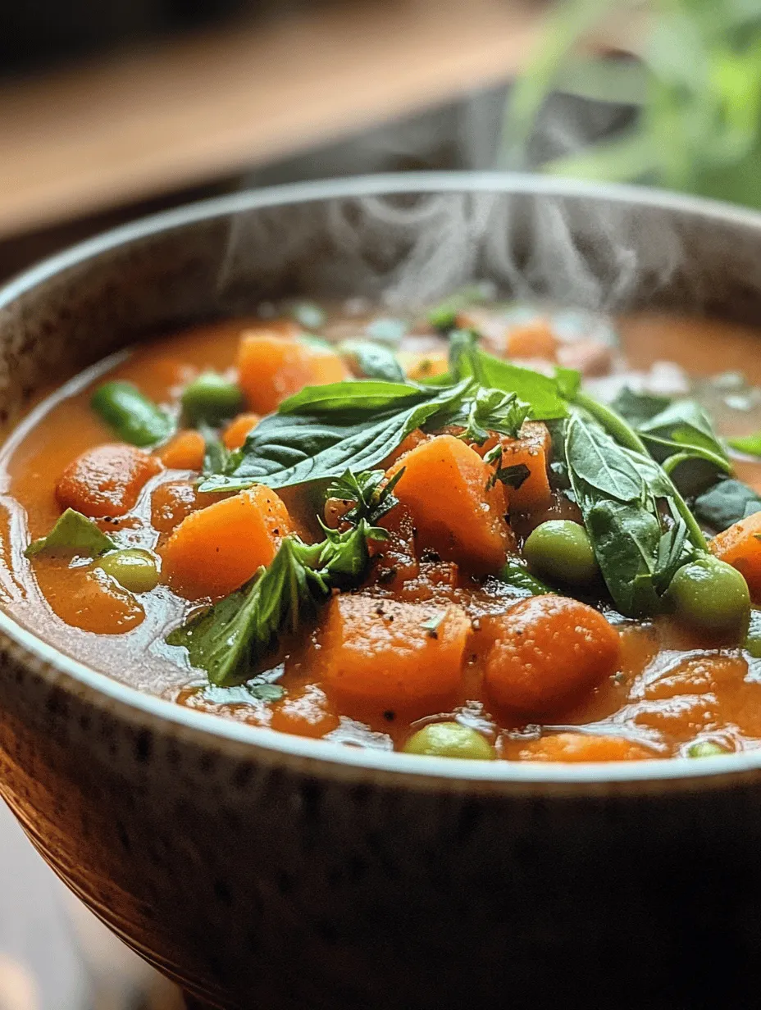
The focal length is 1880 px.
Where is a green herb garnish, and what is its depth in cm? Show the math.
Location: (274, 603)
Edges: (193, 664), (373, 528)
Size in the image = √((373 - 193)² + (664 - 528)²) = 226 px
Real size ≈ 2.5 cm
Depth = focal length · real size / size in the image = 1880 · 2.5 / 226 = 20.8 cm
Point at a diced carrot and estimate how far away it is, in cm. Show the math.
Location: (390, 651)
Edges: (316, 651), (463, 651)
Size in the image = 463 - 316 = 147 px
Real size ≈ 1.6 cm
Depth = focal length · real size / size in the image = 1880 · 1.6 / 147 = 20.5 cm
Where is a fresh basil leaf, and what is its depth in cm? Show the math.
Location: (330, 443)
Edges: (200, 487), (461, 404)
Size in the image = √((461 - 200)² + (487 - 404)²) = 274 px
Real size ≈ 3.4 cm
Depth = focal length · real size / size in the image = 1880 · 3.4 / 274 = 23.3 cm
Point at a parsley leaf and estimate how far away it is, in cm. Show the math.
Location: (72, 538)
Edges: (29, 545), (109, 536)
Size in the image = √((109 - 29)² + (545 - 536)²) = 81 px
Real size ≈ 1.0 cm
Depth = focal length · real size / size in the image = 1880 · 1.0 / 81 = 23.2 cm
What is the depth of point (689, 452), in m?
0.246
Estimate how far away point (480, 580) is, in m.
0.224
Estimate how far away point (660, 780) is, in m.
0.167
